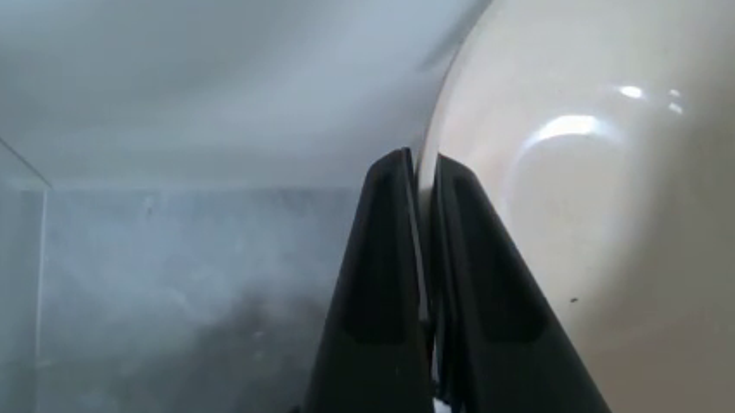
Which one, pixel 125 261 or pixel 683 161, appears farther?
pixel 125 261

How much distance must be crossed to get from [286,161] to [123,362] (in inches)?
14.32

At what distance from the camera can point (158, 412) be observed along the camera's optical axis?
73.8 centimetres

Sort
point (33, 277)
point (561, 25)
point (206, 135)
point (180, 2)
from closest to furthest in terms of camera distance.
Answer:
point (561, 25)
point (180, 2)
point (206, 135)
point (33, 277)

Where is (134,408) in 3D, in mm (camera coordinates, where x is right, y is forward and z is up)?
(-299, 729, -259)

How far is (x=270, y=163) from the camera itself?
1.952ft

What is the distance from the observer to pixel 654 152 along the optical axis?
15.8cm

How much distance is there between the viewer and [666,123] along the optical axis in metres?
0.155

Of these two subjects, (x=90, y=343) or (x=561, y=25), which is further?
(x=90, y=343)

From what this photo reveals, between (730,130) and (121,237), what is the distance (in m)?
0.731

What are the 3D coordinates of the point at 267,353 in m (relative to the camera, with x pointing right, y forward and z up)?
(-0.139, 0.786, -0.203)

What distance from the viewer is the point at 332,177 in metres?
0.685

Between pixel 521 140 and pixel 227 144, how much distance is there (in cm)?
40.0

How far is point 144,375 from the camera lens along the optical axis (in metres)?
0.737

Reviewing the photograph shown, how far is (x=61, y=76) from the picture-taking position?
13.14 inches

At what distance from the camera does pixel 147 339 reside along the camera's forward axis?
2.435ft

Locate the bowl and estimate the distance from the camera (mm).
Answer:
[694,209], 157 mm

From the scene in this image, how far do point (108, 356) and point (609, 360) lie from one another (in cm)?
71.0
